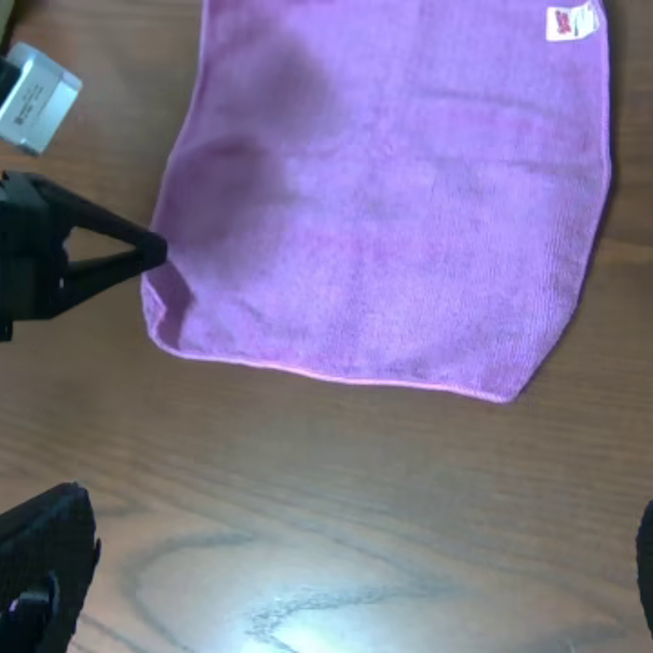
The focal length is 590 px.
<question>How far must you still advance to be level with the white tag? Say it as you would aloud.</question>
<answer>thirteen inches</answer>
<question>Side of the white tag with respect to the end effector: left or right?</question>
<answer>right</answer>
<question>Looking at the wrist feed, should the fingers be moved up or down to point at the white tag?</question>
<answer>up</answer>
